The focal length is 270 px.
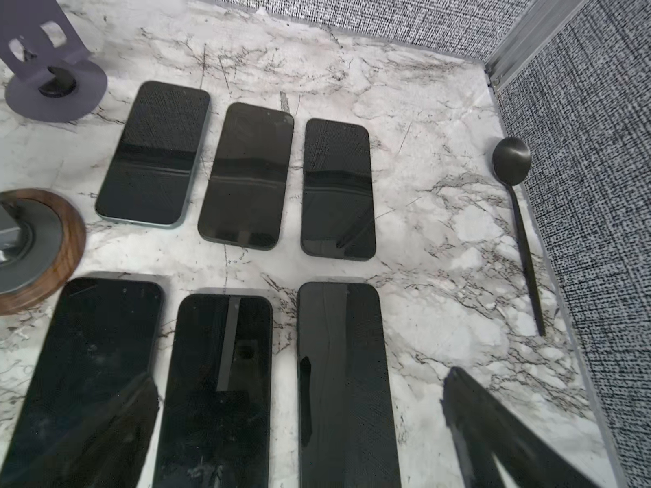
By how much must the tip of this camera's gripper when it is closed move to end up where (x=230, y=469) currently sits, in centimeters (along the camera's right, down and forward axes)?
(-4.9, 9.0, 8.0)

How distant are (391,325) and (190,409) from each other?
193mm

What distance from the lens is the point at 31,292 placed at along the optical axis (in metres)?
0.17

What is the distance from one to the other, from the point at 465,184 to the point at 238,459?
328 millimetres

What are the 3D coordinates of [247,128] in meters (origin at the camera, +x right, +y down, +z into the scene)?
(-0.079, -0.109, 0.264)

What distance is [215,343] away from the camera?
0.20 m

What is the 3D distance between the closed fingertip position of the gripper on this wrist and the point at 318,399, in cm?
12.5

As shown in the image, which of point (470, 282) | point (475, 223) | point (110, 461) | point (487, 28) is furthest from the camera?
point (487, 28)

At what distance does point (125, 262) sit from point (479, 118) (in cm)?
43.6

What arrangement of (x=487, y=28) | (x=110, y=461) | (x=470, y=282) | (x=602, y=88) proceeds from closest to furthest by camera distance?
1. (x=110, y=461)
2. (x=470, y=282)
3. (x=602, y=88)
4. (x=487, y=28)

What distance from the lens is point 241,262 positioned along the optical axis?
228 mm

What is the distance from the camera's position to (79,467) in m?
0.05

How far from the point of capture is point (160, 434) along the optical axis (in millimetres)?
67

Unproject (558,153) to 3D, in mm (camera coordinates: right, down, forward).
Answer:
(298, -111, 392)

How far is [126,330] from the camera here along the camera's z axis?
182mm

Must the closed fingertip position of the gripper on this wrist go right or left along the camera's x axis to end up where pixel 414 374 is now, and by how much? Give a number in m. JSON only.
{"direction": "right", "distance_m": 0.084}

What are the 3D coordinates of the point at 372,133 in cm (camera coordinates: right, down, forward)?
(5.2, -12.1, 32.2)

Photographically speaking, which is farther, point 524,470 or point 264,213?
point 264,213

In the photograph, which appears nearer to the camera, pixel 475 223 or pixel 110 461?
pixel 110 461

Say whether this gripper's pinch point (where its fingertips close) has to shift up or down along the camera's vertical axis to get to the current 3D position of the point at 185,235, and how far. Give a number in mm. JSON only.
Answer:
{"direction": "up", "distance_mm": 54}

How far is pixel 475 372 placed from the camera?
25.4cm

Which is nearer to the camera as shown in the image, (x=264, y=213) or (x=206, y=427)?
(x=206, y=427)

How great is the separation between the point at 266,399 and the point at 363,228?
6.17 inches

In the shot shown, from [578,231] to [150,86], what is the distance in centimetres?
50.5

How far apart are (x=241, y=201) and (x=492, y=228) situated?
266 mm

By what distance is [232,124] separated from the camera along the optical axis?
26.2cm

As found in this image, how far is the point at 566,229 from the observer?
37.6cm
